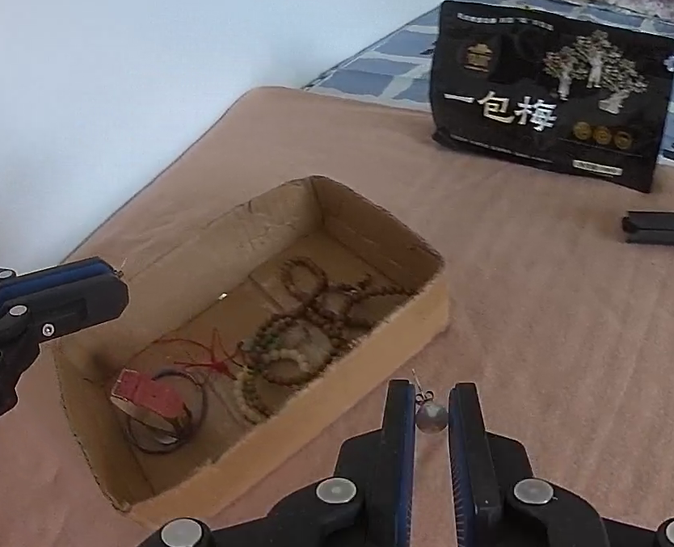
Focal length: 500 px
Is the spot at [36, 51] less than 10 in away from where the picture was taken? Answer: No
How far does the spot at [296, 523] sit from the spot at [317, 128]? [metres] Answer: 0.571 m
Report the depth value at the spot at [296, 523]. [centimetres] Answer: The depth is 6.9 cm.
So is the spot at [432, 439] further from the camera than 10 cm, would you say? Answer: Yes
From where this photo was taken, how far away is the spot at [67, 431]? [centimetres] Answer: The camera is 36.2 cm from the spot at [67, 431].
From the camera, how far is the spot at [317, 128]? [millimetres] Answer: It's 598 mm away.
